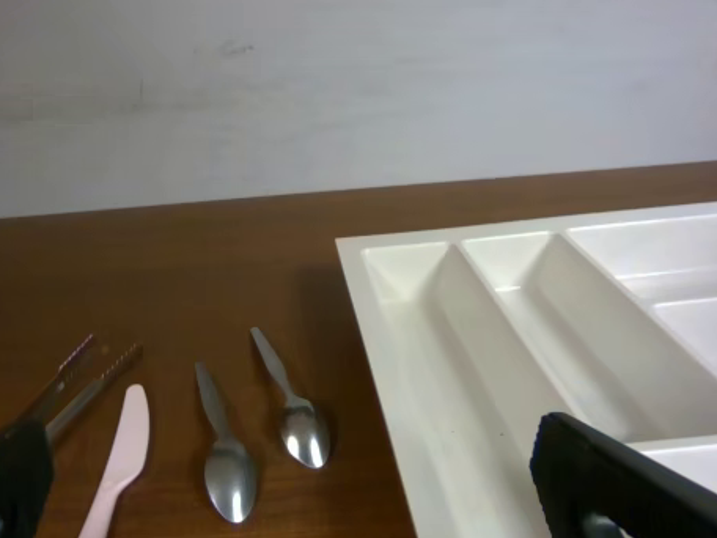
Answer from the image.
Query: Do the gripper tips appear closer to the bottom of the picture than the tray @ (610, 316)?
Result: Yes
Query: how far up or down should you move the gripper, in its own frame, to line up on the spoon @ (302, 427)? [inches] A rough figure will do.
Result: Down 6 inches
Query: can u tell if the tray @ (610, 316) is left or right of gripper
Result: Right
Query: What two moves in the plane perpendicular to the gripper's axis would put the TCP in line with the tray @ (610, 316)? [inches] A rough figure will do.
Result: Right 8 inches and down 4 inches
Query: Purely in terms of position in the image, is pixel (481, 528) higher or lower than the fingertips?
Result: Lower
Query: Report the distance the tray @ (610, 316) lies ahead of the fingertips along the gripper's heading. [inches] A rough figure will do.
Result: Around 8 inches
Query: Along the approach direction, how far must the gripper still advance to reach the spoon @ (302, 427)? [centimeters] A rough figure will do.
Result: Around 15 centimeters
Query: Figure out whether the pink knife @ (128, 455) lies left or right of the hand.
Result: Left
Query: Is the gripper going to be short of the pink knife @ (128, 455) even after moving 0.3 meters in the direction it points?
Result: No
